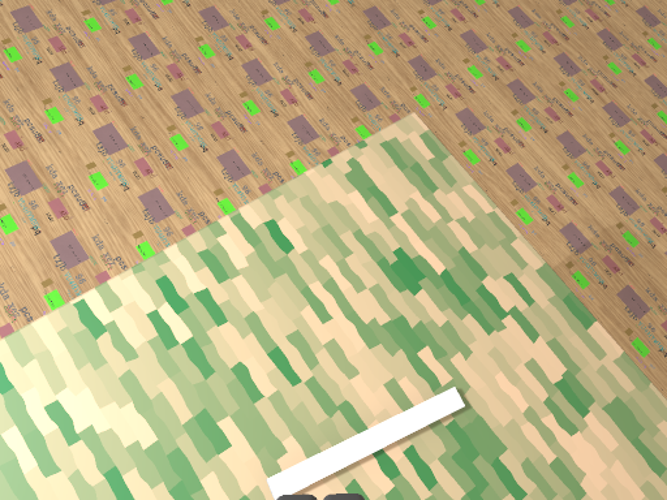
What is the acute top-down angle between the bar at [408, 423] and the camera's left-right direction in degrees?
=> 26
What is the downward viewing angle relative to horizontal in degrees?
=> 64
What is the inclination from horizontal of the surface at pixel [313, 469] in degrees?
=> 0
